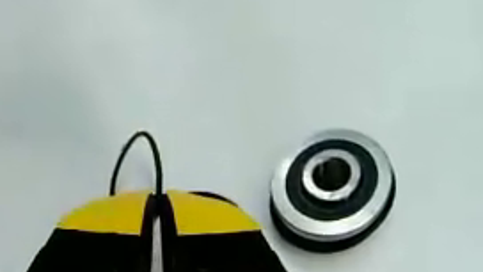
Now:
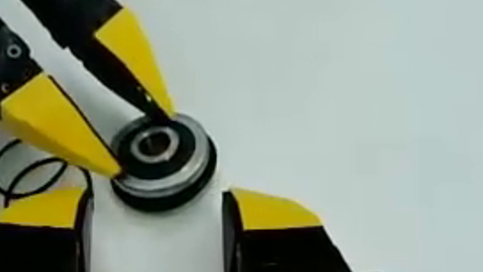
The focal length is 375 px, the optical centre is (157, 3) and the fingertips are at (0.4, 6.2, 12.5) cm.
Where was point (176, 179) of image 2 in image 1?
[358, 221]
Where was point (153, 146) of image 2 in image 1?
[327, 177]
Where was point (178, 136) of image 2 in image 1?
[358, 162]
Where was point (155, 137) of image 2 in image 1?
[329, 164]
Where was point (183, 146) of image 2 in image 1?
[365, 177]
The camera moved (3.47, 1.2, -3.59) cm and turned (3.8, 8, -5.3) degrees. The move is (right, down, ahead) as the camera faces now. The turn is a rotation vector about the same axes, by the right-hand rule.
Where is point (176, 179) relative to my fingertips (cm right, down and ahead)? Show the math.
In image 1: (358, 221)
Lens distortion: too large to triangulate
Depth by eye ~ 12.6 cm
Right of the camera ~ 0.7 cm
Down from the camera ~ 6.4 cm
From the fingertips = (right, down, depth) - fingertips = (0.7, 6.4, 12.6) - (0.4, 6.2, 12.5) = (0.3, 0.2, 0.1) cm
Between the fingers? yes
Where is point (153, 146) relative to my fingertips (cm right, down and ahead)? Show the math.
In image 1: (327, 177)
Lens distortion: too large to triangulate
Depth by eye ~ 13.9 cm
Right of the camera ~ -0.2 cm
Down from the camera ~ 5.6 cm
From the fingertips = (right, down, depth) - fingertips = (-0.2, 5.6, 13.9) - (0.4, 6.2, 12.5) = (-0.6, -0.6, 1.4) cm
Between the fingers? maybe
